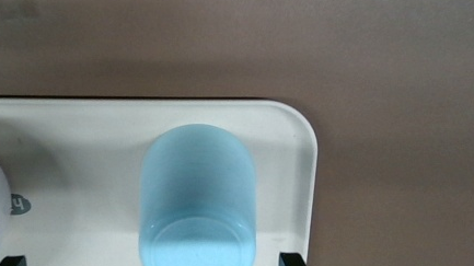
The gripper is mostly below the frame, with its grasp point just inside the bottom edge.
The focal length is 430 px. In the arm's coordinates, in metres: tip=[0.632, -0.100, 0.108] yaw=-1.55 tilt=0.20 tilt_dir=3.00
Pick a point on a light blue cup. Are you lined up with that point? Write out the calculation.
Light blue cup: pixel (198, 174)
Going straight down, the gripper lands at: (160, 222)
Offset right in the picture ≈ 0.017 m
Offset up in the picture ≈ 0.010 m
Picture right, in the arm's axes = (cos(yaw), sin(yaw)) = (cos(-1.55), sin(-1.55)) = (0.021, -1.000)
Picture up, in the arm's axes = (-sin(yaw), cos(yaw)) = (1.000, 0.021)
Move = offset right × picture right + offset up × picture up = 0.017 × (0.021, -1.000) + 0.010 × (1.000, 0.021) = (0.010, -0.017) m
New position = tip + move = (0.632, -0.100) + (0.010, -0.017) = (0.642, -0.117) m
Length of the move = √(0.010² + (-0.017)²) = 0.01972 m
Lined up (within 0.02 m)? 0.01972 < 0.02, so yes
